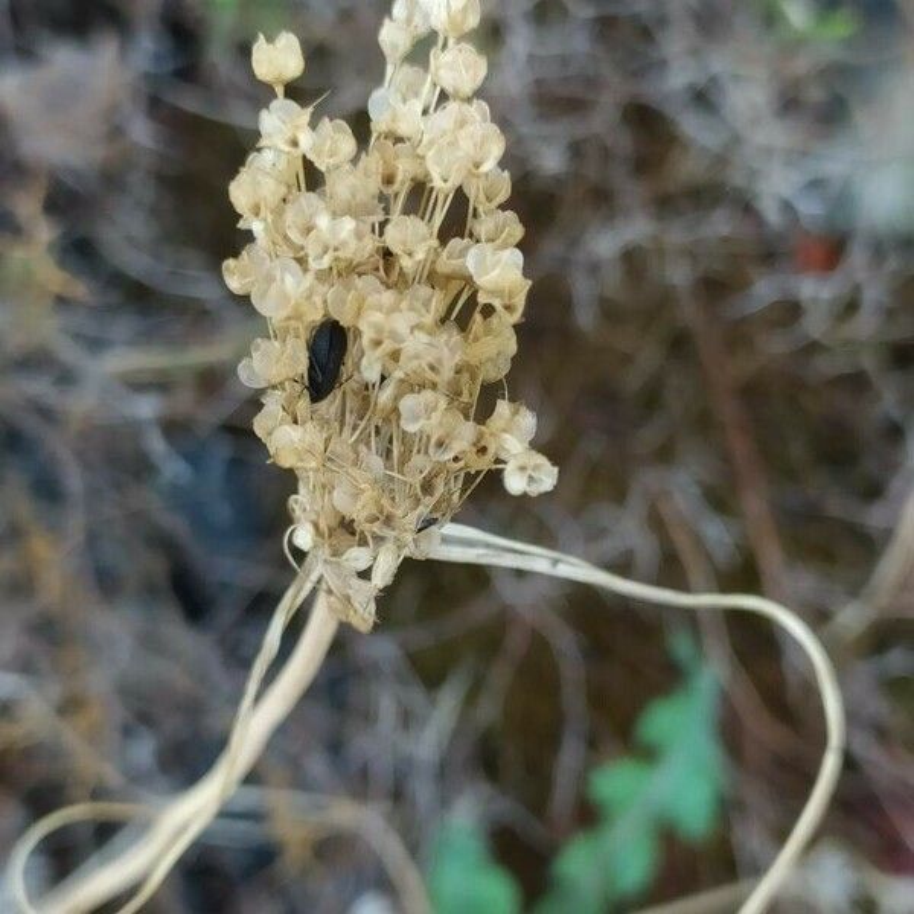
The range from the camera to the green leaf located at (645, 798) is 23.6 cm.
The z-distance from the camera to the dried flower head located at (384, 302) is 12.4 cm.
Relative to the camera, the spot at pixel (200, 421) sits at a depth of 22.9 cm.
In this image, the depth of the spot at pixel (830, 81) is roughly 24.1 cm.
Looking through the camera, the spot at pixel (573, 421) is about 24.4 cm away.
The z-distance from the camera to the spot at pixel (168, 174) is 22.7 cm.
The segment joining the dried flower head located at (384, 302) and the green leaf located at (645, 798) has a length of 13.1 cm.
